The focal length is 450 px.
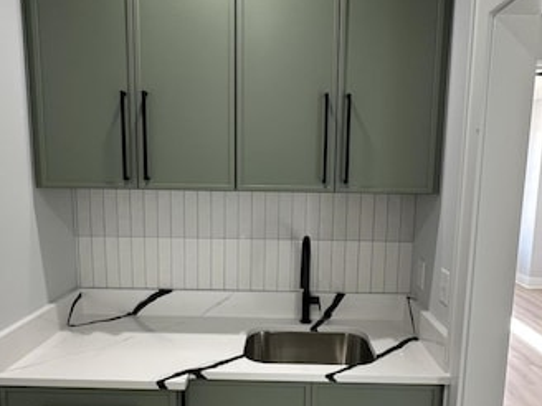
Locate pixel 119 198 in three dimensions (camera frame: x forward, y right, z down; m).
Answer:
(2.16, -0.71, -0.01)

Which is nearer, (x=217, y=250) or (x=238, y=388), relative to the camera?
(x=238, y=388)

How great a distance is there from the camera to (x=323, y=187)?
5.84 feet

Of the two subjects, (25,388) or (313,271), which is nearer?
(25,388)

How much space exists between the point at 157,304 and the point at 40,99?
102 cm

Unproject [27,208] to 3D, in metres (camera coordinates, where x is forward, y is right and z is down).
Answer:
(1.76, -0.94, 0.03)

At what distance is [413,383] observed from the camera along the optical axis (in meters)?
1.55

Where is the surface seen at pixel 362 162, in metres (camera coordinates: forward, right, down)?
(1.77, 0.36, -0.15)

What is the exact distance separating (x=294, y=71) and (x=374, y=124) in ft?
1.19

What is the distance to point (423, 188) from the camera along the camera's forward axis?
1.77 m

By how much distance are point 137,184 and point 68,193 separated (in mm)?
505

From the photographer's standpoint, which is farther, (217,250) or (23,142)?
(217,250)

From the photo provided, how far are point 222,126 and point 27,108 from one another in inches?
29.5

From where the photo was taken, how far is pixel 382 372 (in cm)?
159

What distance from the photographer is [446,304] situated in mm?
1630

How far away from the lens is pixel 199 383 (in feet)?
5.26

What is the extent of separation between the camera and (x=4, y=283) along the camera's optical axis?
160 centimetres

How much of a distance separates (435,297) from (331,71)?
97 centimetres

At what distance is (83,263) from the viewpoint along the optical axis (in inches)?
85.9

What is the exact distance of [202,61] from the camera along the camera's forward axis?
1753 millimetres

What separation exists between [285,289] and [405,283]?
0.58 metres
